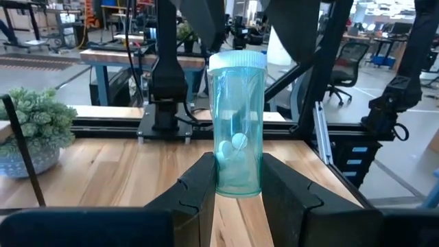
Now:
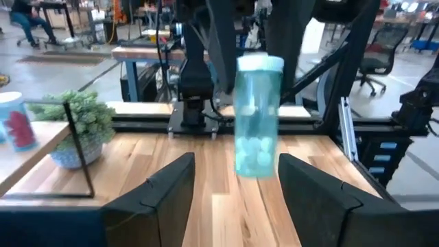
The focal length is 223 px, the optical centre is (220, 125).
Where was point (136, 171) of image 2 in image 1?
[98, 180]
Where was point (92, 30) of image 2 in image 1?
[61, 33]
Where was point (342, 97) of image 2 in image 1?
[316, 102]
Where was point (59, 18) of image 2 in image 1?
[22, 19]
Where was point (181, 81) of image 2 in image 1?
[152, 82]
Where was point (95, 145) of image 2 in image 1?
[49, 151]
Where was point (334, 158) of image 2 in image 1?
[310, 162]
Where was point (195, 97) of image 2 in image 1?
[167, 100]
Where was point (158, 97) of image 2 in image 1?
[131, 104]
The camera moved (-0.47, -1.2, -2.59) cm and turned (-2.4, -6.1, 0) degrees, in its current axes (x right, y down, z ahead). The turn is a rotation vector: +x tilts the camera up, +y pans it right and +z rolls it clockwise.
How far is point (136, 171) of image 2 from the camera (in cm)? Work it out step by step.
Same point in image 1: (98, 180)
Lens distortion: small
With the camera's turn undone = (98, 180) rotated by (2.4, 6.1, 0) degrees = (128, 168)
Parallax in x = 128 - 136 = -8 px, too small to triangulate
Estimated depth ≈ 44.4 cm
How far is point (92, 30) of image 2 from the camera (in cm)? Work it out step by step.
Same point in image 1: (61, 33)
Lens distortion: small
With the camera's turn undone = (61, 33) rotated by (2.4, 6.1, 0) degrees = (92, 28)
Parallax in y = 28 - 30 = -2 px, too small to triangulate
Estimated depth ≈ 500.7 cm
